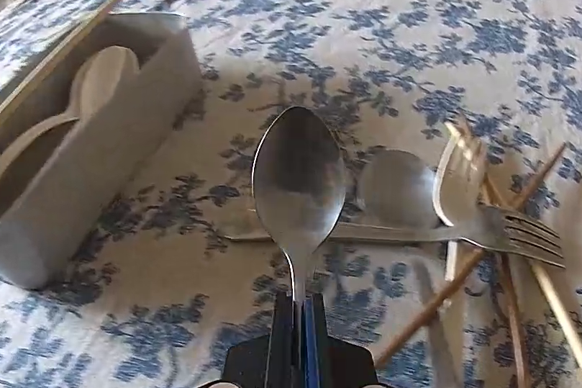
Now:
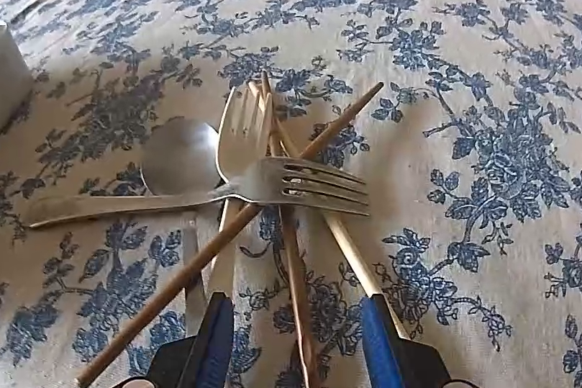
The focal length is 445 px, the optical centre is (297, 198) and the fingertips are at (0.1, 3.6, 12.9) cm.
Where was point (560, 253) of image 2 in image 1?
out of view
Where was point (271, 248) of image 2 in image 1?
[488, 289]
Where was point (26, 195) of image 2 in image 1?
[217, 202]
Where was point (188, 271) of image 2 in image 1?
[431, 307]
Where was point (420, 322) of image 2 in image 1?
out of view
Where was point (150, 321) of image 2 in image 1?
[396, 352]
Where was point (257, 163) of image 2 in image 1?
[478, 210]
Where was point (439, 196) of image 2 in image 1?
out of view
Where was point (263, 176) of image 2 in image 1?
[486, 224]
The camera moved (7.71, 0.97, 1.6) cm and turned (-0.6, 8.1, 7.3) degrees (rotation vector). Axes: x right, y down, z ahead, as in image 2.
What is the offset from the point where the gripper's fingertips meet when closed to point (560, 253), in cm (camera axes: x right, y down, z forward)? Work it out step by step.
Match in image 1: out of view, so can't triangulate
Depth: about 17.1 cm
Right of the camera: about 11.7 cm
Down from the camera: about 2.4 cm
Offset = (right, down, depth) - fingertips = (11.7, 2.4, 17.1) - (0.1, 3.6, 12.9) = (11.6, -1.2, 4.2) cm
Between the fingers? no
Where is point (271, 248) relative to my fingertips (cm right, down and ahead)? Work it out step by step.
Match in image 1: (488, 289)
Lens distortion: too large to triangulate
Depth: about 18.6 cm
Right of the camera = (x - centre x) * depth / focal length = (271 - 297) * 18.6 / 445 = -1.1 cm
Down from the camera = (y - centre y) * depth / focal length = (248 - 198) * 18.6 / 445 = 2.1 cm
Offset = (right, down, depth) - fingertips = (-1.1, 2.1, 18.6) - (0.1, 3.6, 12.9) = (-1.2, -1.5, 5.7) cm
Between the fingers? no
